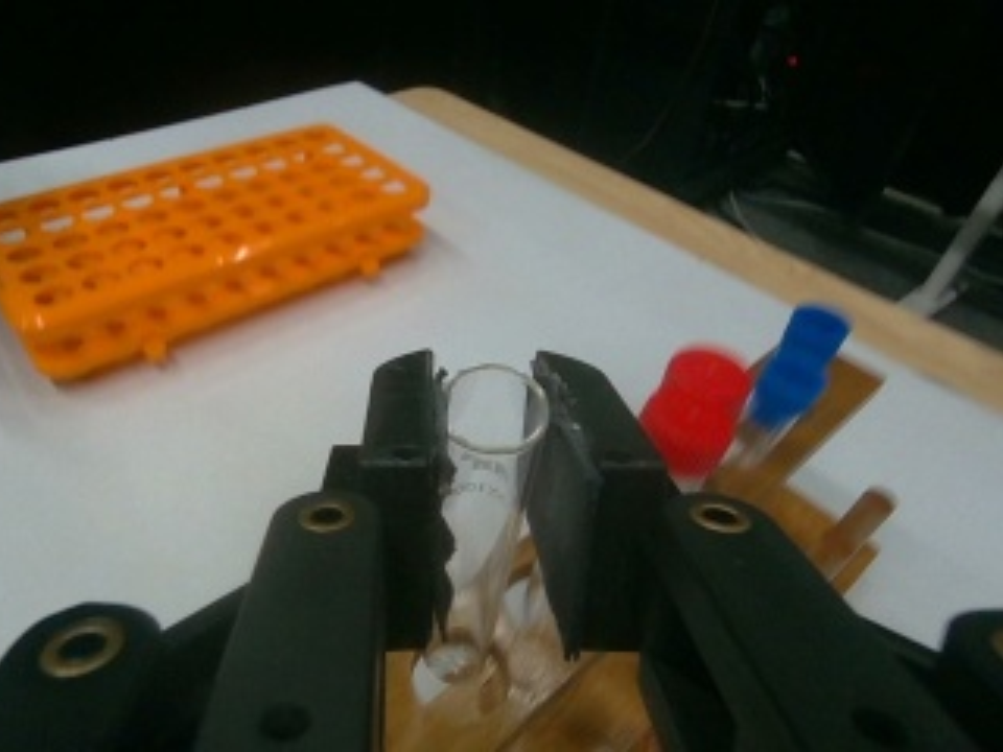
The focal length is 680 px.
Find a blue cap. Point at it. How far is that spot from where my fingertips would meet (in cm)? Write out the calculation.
Where the fingertips would meet: at (469, 414), depth ≈ 11.2 cm
Blue cap: at (791, 380), depth ≈ 18.8 cm
Forward = object depth - fingertip depth = 18.8 - 11.2 = 7.6 cm
Right of the fingertips ≈ 9.5 cm
Down from the fingertips ≈ -0.5 cm
Straight-line distance = sqrt(forward^2 + right^2 + down^2) = sqrt(7.6^2 + 9.5^2 + (-0.5)^2) = 12.2 cm
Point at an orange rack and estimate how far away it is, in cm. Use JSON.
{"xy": [133, 258], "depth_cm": 34.4}
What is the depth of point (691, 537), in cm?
6.8
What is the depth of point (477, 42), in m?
1.599
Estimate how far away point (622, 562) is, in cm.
7.8
